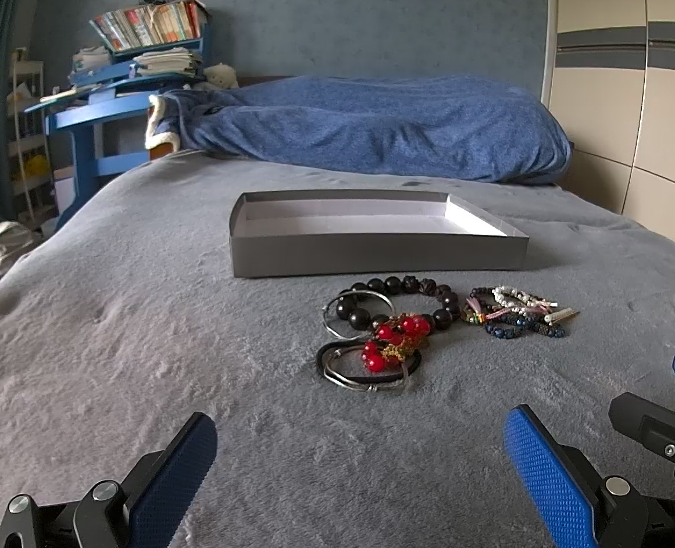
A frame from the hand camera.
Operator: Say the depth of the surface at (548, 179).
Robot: About 40.4 in
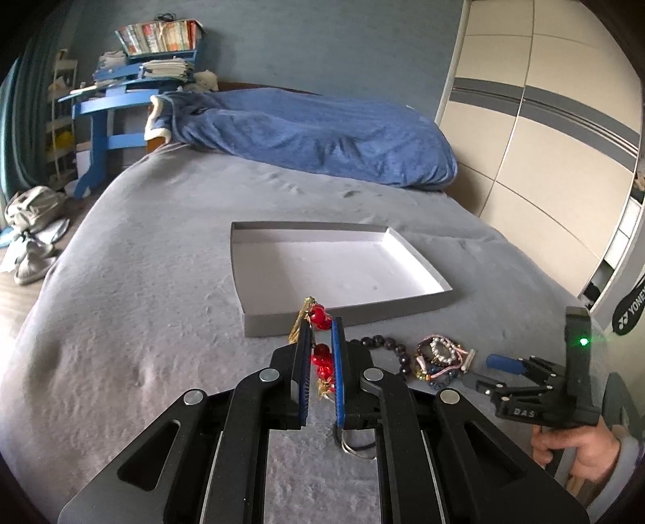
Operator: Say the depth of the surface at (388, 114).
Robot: About 41.4 in
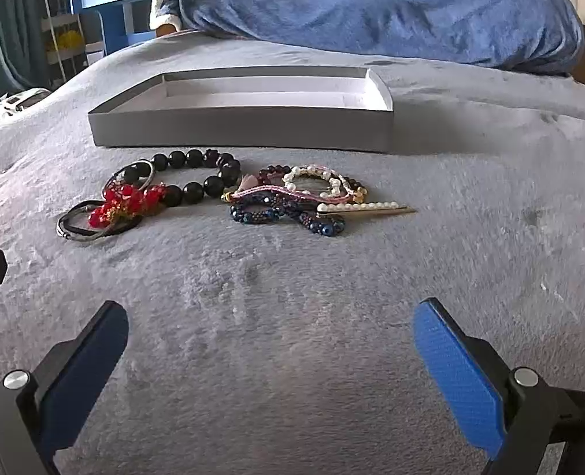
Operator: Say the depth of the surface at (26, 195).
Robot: About 9.6 in
